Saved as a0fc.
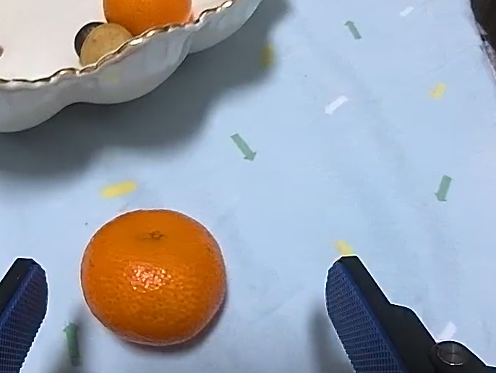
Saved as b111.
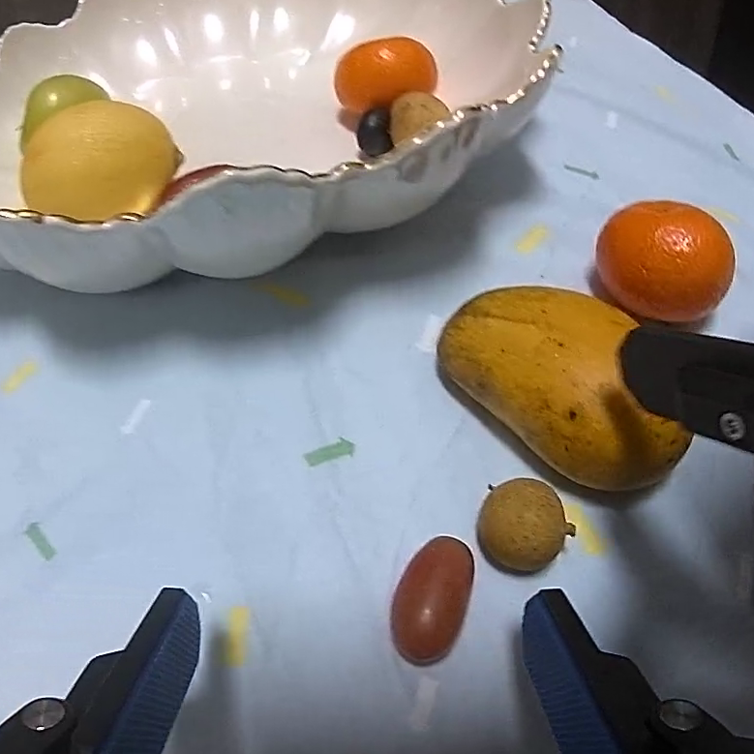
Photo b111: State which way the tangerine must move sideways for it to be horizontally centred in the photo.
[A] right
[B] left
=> [B] left
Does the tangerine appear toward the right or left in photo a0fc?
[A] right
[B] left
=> [B] left
